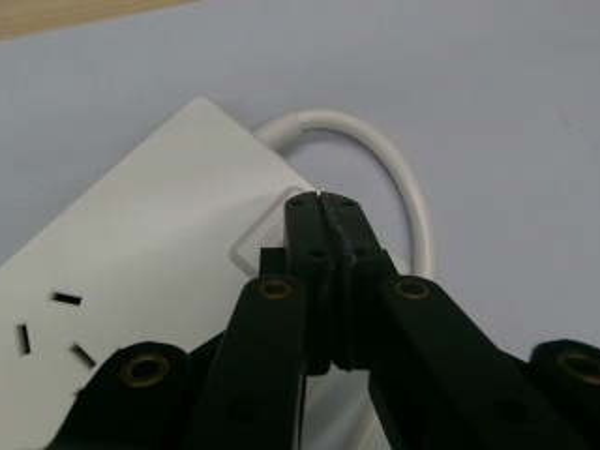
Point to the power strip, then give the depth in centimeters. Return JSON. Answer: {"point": [119, 254], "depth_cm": 11}
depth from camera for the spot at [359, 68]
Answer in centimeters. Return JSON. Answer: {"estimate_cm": 16}
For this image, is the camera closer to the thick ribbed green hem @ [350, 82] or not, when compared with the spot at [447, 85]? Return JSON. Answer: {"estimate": null}
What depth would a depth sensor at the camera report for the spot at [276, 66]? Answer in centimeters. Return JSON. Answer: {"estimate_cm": 16}
